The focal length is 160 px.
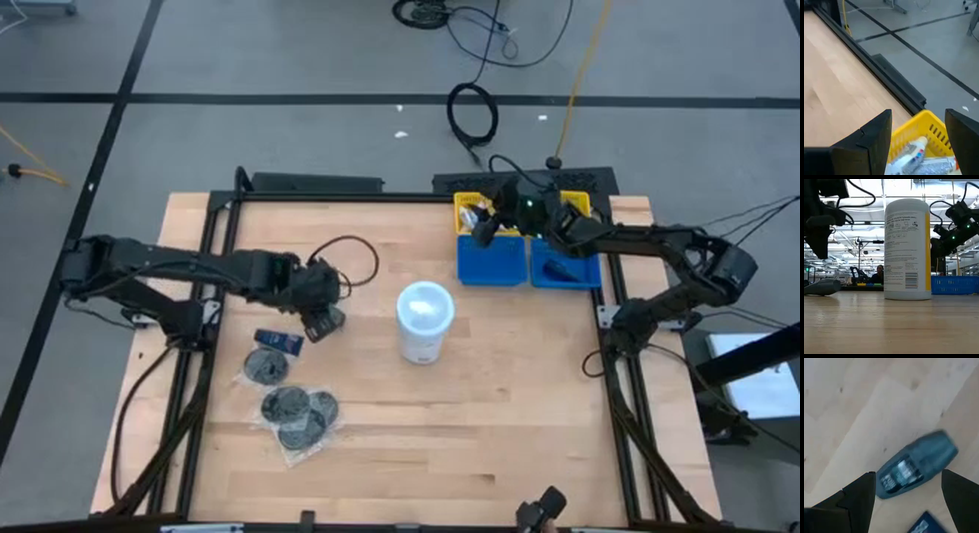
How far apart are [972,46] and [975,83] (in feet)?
2.64

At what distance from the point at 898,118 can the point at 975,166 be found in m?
0.20

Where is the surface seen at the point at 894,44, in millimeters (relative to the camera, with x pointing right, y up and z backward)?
(43, 542, -2010)

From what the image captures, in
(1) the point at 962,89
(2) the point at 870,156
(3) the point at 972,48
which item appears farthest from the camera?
(3) the point at 972,48

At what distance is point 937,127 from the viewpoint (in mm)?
203

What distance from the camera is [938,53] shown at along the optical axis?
193.8 cm

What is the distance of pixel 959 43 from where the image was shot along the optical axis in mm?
2148

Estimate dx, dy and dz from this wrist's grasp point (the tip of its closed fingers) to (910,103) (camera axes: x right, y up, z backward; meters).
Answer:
(0.014, -0.008, -0.161)

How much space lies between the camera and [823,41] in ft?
1.36

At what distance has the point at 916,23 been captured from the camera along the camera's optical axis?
2.51 metres

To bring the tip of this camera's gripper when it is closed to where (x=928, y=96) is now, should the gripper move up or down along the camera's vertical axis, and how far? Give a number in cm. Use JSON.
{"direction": "down", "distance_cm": 6.4}

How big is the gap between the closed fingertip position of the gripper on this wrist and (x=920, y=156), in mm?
106

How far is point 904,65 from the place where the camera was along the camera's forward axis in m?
1.73

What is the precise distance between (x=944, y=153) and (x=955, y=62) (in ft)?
5.93

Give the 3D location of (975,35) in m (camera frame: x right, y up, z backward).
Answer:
(1.314, 0.807, -2.349)

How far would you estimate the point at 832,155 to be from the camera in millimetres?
35

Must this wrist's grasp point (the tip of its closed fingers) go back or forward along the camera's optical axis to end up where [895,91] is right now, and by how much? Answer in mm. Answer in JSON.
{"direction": "forward", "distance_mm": 180}

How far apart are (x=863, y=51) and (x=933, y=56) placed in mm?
1655

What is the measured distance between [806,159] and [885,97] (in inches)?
10.15

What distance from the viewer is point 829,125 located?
25.0 centimetres

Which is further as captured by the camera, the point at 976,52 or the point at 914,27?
the point at 914,27

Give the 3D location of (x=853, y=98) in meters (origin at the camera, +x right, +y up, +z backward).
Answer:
(-0.068, -0.020, -0.290)

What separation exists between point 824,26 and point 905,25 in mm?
2169

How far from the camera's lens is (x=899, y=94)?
0.28 meters

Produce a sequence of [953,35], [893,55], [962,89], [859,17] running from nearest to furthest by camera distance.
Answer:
[962,89] → [893,55] → [953,35] → [859,17]

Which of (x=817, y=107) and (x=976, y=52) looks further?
(x=976, y=52)

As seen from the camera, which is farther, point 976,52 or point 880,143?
point 976,52
